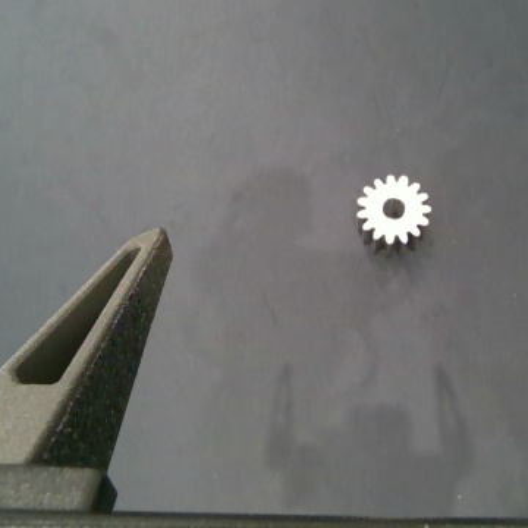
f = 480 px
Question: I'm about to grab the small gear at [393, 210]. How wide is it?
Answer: 5.1 cm

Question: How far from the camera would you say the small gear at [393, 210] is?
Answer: 34.5 cm

